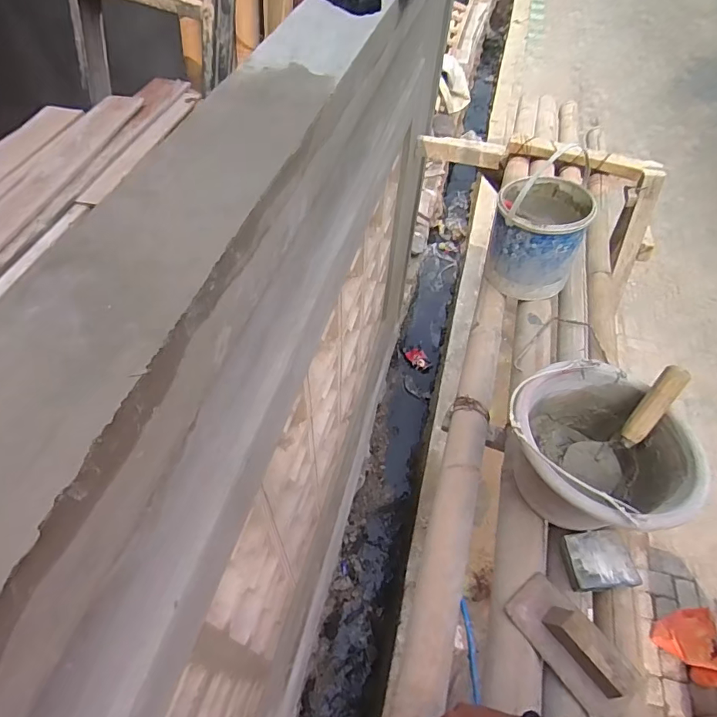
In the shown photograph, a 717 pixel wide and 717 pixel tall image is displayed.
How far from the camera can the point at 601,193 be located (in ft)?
3.993

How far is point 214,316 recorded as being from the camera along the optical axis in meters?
0.365

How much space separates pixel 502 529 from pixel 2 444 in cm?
64.4

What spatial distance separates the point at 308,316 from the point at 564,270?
0.566m

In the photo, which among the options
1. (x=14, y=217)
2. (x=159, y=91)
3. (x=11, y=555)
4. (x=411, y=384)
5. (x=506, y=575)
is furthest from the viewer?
(x=411, y=384)

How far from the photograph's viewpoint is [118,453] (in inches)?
11.11

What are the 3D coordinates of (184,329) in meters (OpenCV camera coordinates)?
(-0.123, -0.020, 0.327)

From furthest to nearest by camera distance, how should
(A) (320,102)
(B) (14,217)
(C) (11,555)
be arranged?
(B) (14,217) → (A) (320,102) → (C) (11,555)

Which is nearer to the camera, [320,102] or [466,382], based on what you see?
[320,102]

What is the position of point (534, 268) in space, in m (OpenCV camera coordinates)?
(0.348, -0.177, 0.913)

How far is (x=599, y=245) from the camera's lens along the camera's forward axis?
1.091 m

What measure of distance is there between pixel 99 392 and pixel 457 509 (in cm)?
57.5

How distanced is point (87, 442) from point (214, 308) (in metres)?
0.141

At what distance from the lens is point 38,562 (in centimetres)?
23.7

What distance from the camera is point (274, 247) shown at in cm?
46.2

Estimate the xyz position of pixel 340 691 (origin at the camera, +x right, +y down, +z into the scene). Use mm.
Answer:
(-76, 1399, 1938)

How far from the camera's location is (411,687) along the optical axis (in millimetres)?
574

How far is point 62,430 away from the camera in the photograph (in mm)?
261

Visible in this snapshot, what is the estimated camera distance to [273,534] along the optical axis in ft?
2.695

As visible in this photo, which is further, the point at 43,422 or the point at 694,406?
the point at 694,406

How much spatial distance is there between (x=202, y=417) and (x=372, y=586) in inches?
80.56

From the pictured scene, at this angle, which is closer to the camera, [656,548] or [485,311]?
[485,311]

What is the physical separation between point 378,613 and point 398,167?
74.61 inches
